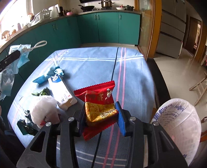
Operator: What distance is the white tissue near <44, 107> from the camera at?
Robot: Roughly 11.2 centimeters.
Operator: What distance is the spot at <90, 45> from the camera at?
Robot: Roughly 159.4 centimeters.
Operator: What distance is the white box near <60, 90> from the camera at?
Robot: Roughly 18.0 centimeters.
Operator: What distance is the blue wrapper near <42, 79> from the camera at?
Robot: Roughly 23.6 centimeters.
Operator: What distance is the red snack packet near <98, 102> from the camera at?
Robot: Roughly 11.2 centimeters.
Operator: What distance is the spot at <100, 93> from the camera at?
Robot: Roughly 11.9 centimeters.
